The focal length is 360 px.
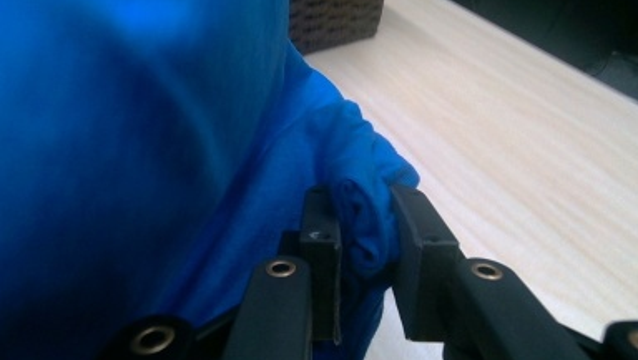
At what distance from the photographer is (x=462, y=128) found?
11.40 inches

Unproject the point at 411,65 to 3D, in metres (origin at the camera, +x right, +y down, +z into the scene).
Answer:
(0.089, -0.111, 0.348)

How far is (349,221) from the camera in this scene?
0.082 m

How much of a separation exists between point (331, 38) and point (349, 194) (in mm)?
299

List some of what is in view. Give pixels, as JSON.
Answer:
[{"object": "blue cloth", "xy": [138, 151]}]

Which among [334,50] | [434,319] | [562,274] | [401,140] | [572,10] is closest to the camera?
[434,319]

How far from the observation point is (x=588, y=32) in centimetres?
146.5

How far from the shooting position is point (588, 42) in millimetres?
1529

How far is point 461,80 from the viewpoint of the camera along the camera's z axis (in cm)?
33.6

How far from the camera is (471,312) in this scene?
0.057 m

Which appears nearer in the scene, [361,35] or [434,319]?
[434,319]

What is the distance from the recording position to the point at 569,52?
4.926 ft

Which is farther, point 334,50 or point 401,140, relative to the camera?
point 334,50

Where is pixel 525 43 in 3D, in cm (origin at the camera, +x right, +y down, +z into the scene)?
(22.7, -15.0, 39.2)

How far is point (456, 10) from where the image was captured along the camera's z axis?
437 millimetres

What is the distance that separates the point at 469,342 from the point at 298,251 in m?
0.036

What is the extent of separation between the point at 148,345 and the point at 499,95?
344 millimetres

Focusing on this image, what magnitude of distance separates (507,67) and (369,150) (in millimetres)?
334
